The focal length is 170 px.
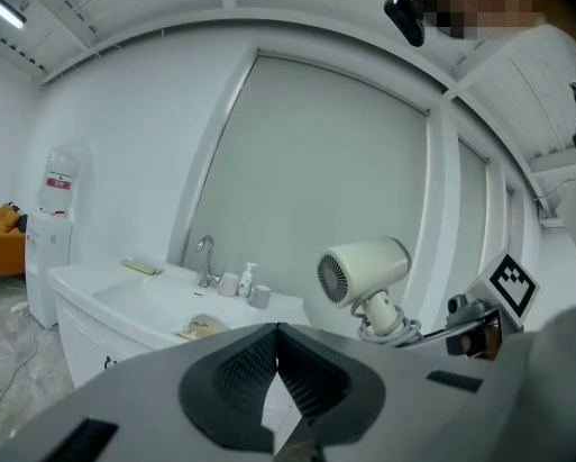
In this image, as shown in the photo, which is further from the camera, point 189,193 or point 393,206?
point 393,206

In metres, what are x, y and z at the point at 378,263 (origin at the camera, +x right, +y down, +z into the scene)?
(0.104, 0.036, 0.181)

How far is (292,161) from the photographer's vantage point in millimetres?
1048

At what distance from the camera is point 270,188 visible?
1.020 meters

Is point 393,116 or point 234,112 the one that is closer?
point 234,112

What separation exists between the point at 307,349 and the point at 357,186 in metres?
1.165

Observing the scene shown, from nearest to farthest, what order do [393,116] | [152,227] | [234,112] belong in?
[152,227], [234,112], [393,116]

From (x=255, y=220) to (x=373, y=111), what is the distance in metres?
1.270

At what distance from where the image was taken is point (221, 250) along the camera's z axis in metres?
0.961

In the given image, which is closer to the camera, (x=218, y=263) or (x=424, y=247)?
(x=218, y=263)

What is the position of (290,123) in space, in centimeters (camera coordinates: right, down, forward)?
(2.5, -74.2, 106.8)

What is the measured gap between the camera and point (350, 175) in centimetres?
108.5

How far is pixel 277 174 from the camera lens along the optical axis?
3.383 feet

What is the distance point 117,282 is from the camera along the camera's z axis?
1.513ft

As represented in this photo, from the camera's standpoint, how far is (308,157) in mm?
1061

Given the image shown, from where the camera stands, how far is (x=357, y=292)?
0.534 ft

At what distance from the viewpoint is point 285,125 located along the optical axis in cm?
106.3

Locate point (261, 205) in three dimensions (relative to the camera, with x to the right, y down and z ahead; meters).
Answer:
(-0.161, -0.157, 1.006)

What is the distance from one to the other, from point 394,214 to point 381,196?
0.528ft

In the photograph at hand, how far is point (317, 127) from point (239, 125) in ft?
1.733

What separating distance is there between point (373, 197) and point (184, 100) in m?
1.398

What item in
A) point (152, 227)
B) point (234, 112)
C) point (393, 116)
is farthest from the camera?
point (393, 116)

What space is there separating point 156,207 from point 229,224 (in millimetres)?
434
